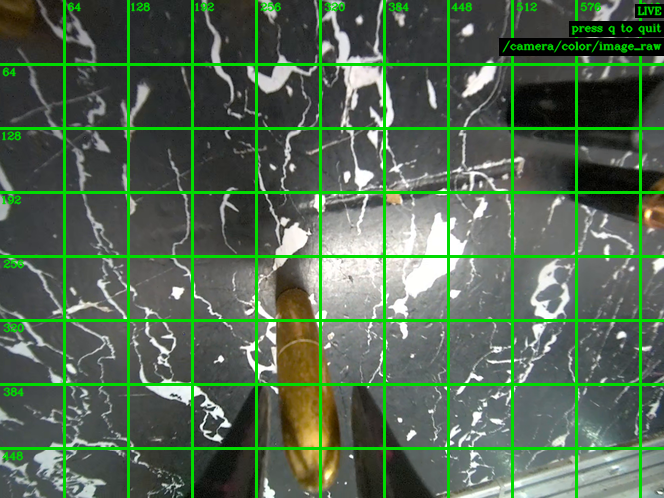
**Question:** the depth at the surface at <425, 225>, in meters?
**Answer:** 0.134 m.

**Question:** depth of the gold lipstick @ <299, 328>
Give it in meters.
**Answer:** 0.110 m.

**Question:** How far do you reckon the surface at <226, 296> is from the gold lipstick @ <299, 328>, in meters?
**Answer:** 0.041 m.

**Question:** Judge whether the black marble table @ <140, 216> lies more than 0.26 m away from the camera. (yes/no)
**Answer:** No.

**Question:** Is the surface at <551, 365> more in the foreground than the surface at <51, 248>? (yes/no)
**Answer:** No.

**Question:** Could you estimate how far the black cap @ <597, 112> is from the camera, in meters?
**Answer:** 0.093 m.

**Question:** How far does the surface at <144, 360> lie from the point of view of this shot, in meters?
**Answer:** 0.133 m.

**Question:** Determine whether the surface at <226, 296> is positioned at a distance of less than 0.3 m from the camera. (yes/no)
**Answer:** Yes.

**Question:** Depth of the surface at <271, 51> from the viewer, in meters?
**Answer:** 0.093 m.

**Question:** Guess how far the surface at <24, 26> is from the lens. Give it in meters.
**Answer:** 0.076 m.

